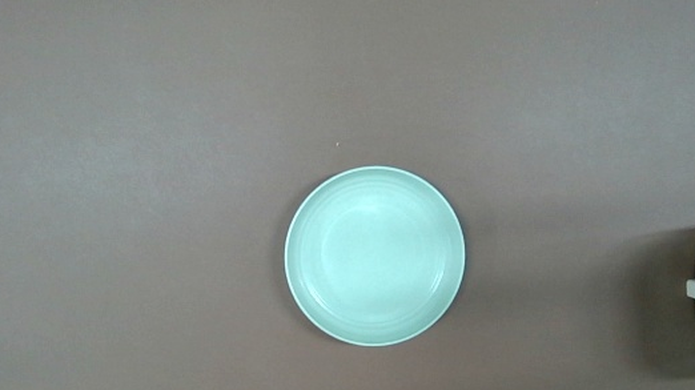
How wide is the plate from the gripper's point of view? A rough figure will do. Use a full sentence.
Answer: The plate is roughly 7 inches across.
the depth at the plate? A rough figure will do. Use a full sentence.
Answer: From where the picture was taken, the plate is about 22 inches away.
